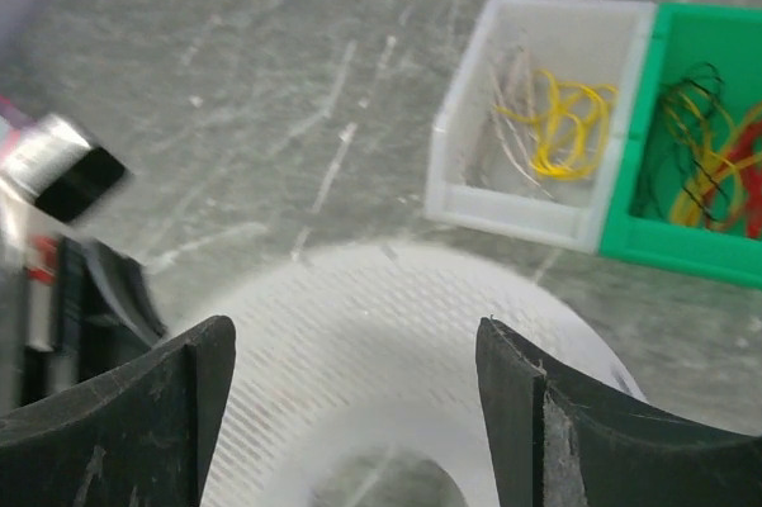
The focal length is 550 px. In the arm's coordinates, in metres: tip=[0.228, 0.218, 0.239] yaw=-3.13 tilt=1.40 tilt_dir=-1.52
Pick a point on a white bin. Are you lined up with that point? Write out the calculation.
White bin: pixel (583, 37)
Where the gripper would land if lowered vertically: (385, 379)
Error right in the image ≈ 0.130 m
Error up in the image ≈ 0.303 m
Image right, in the arm's axes = (cos(yaw), sin(yaw)) = (cos(-3.13), sin(-3.13)) = (-1.000, -0.012)
Image up, in the arm's axes = (-sin(yaw), cos(yaw)) = (0.012, -1.000)
Move = error right × image right + error up × image up = 0.130 × (-1.000, -0.012) + 0.303 × (0.012, -1.000) = (-0.126, -0.305) m
New position = tip + move = (0.228, 0.218) + (-0.126, -0.305) = (0.102, -0.087) m
Distance to move = √((-0.126)² + (-0.305)²) = 0.330 m
Lined up (within 0.02 m)? 0.330 ≥ 0.02, so no
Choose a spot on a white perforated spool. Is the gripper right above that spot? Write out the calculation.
White perforated spool: pixel (355, 320)
Where the gripper would land if lowered vertically: (385, 379)
Error right in the image ≈ -0.009 m
Error up in the image ≈ 0.019 m
Image right, in the arm's axes = (cos(yaw), sin(yaw)) = (cos(-3.13), sin(-3.13)) = (-1.000, -0.012)
Image up, in the arm's axes = (-sin(yaw), cos(yaw)) = (0.012, -1.000)
Move = error right × image right + error up × image up = -0.009 × (-1.000, -0.012) + 0.019 × (0.012, -1.000) = (0.009, -0.019) m
New position = tip + move = (0.228, 0.218) + (0.009, -0.019) = (0.237, 0.199) m
Distance to move = √(0.009² + (-0.019)²) = 0.021 m
Lined up (within 0.02 m)? 0.021 ≥ 0.02, so no
